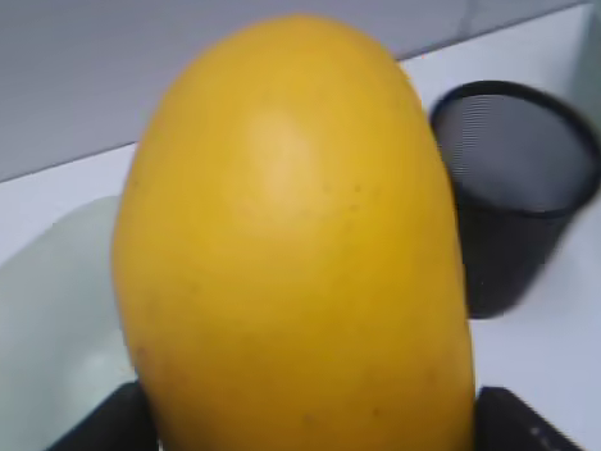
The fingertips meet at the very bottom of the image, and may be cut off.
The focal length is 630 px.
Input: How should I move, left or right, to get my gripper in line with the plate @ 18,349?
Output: left
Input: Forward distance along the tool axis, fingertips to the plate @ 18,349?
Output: 15.1 centimeters
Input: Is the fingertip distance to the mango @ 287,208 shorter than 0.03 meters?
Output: no
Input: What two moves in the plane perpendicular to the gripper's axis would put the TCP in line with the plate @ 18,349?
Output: left: 12.9 centimeters / down: 6.2 centimeters
